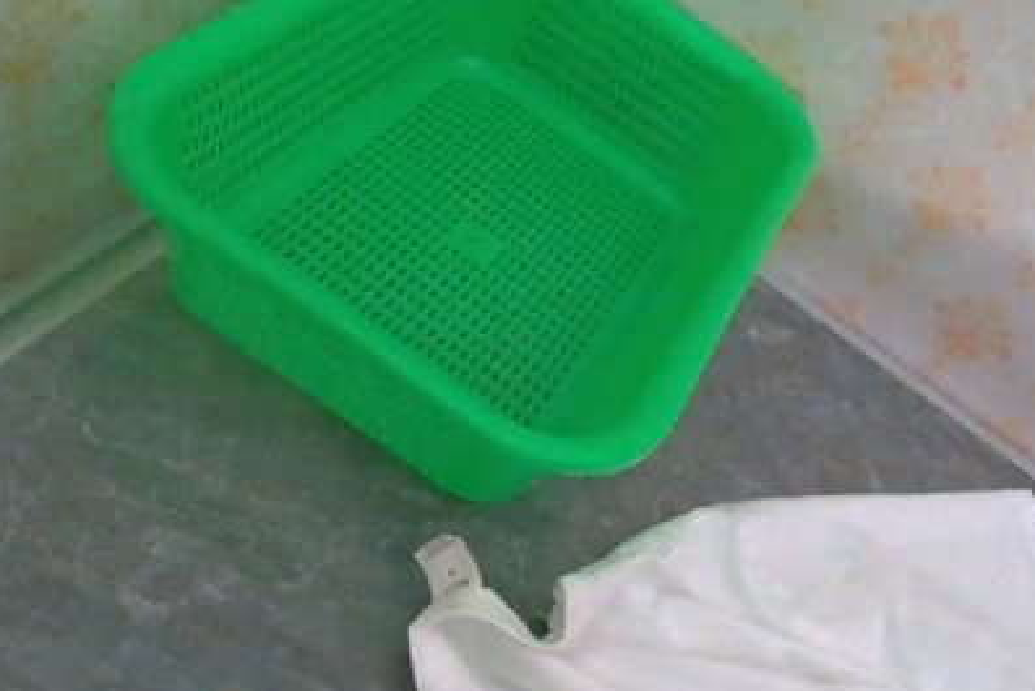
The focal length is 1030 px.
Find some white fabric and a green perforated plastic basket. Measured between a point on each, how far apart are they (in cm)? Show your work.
White fabric: at (872, 650), depth: about 52.2 cm
Green perforated plastic basket: at (460, 176), depth: about 60.3 cm
Difference across the image: about 33.9 cm
Depth difference = 60.3 - 52.2 = 8.1 cm
Straight-line distance = sqrt(difference across the image^2 + depth difference^2) = sqrt(33.9^2 + 8.1^2) = 34.9 cm
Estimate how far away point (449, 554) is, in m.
0.447
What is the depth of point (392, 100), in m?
0.610
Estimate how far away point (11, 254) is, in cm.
47.7
